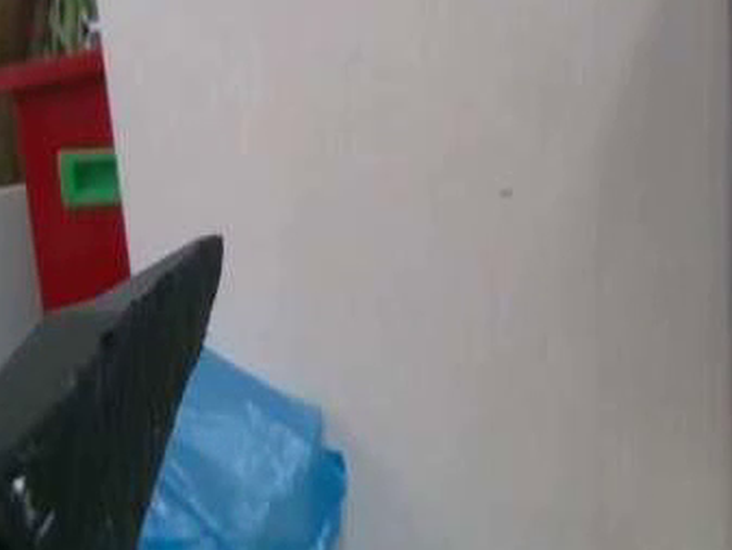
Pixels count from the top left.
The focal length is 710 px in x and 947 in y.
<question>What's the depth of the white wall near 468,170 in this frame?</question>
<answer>Looks like 46.3 cm.</answer>
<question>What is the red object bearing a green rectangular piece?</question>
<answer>It appears to be a red box or drawer with a green handle.</answer>
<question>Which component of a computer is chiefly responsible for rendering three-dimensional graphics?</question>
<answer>The graphics processing unit (GPU)</answer>
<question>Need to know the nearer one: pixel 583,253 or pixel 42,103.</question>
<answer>It's pixel 583,253.</answer>
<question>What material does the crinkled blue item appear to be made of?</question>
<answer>Thin, shiny plastic</answer>
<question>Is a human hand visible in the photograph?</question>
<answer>No, none is visible.</answer>
